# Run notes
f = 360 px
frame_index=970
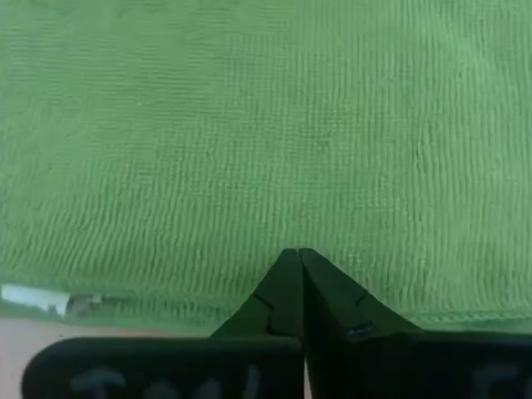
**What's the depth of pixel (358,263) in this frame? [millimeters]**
In camera coordinates, pixel (358,263) has a depth of 110 mm.

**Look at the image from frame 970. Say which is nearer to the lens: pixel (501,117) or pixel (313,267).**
In the comparison between pixel (501,117) and pixel (313,267), the closer to the camera is pixel (313,267).

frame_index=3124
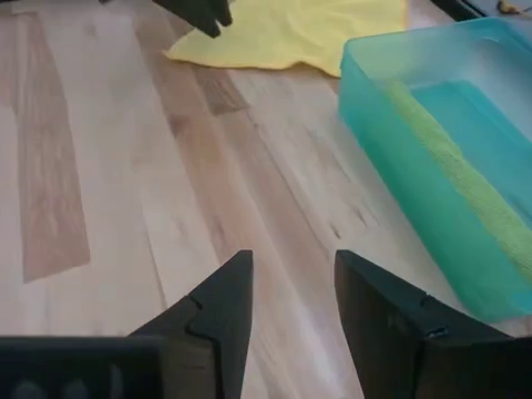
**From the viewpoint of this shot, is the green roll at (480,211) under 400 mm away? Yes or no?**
yes

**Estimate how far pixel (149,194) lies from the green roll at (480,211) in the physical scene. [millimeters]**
The distance separating the green roll at (480,211) and pixel (149,194) is roughly 247 mm.

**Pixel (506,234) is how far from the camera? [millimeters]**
From where the picture was taken, pixel (506,234) is about 235 mm away.

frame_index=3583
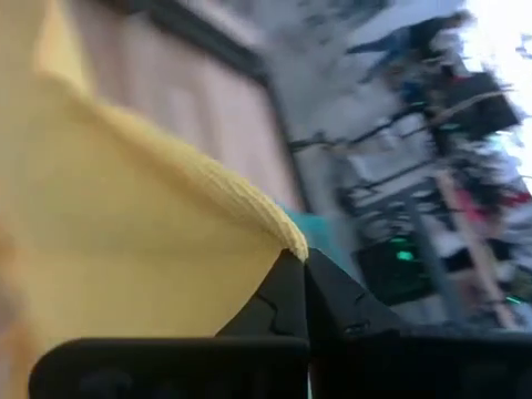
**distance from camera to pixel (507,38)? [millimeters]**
Looking through the camera, pixel (507,38) is about 3090 mm away.

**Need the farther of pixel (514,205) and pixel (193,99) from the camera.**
Of pixel (514,205) and pixel (193,99), the more distant from the viewpoint is pixel (514,205).

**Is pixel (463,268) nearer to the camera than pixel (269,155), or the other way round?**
In this photo, of pixel (269,155) and pixel (463,268), the one closer to the camera is pixel (269,155).

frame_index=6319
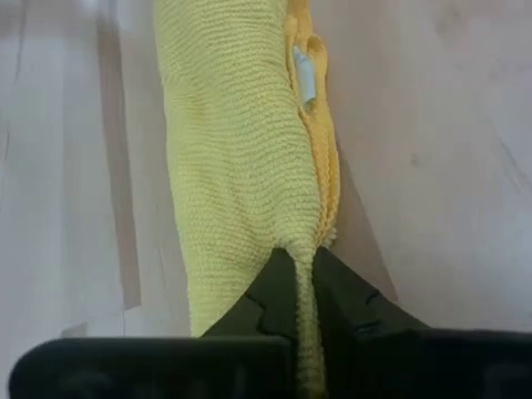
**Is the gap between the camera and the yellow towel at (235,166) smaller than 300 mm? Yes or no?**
yes

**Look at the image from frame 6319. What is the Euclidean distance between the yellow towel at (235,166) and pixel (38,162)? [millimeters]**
Taking depth into account, the yellow towel at (235,166) and pixel (38,162) are 113 mm apart.

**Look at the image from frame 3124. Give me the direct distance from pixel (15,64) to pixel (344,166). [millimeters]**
The segment joining pixel (15,64) and pixel (344,166) has a length of 366 mm.

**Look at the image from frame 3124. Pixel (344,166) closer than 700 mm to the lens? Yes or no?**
yes

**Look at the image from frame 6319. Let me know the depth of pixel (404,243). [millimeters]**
The range from the camera to pixel (404,243) is 98 mm.

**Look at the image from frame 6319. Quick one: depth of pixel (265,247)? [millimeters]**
Pixel (265,247) is at a depth of 109 mm.

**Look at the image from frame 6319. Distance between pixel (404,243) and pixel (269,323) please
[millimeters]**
The vector from pixel (404,243) to pixel (269,323) has a length of 52 mm.

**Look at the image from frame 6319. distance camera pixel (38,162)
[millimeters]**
The z-distance from the camera to pixel (38,162) is 171 mm.

